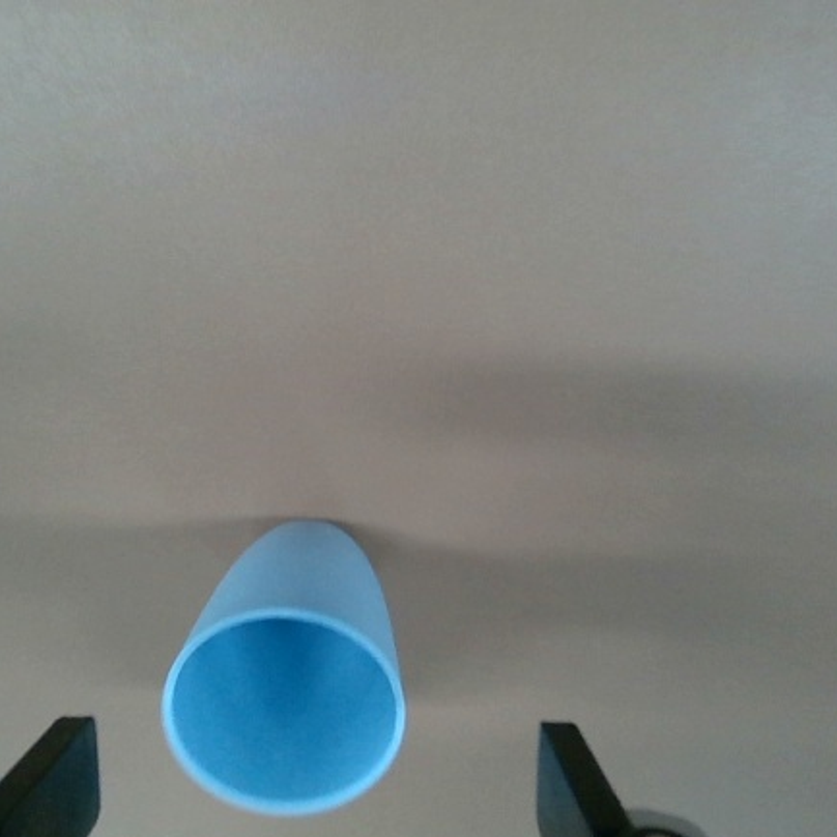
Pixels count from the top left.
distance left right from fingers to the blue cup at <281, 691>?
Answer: 2.6 cm to the left.
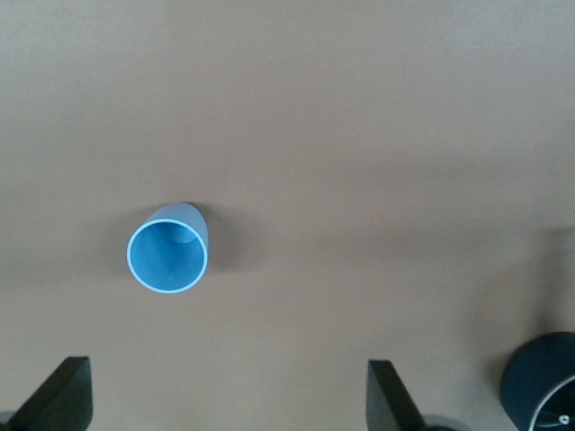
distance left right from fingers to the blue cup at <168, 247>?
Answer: 9.7 cm to the left.
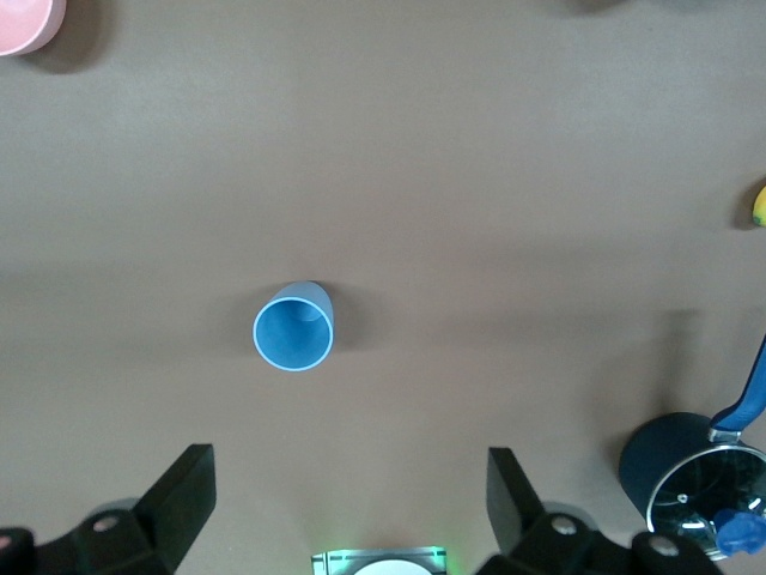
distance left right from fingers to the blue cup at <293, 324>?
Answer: 9.4 cm to the left.
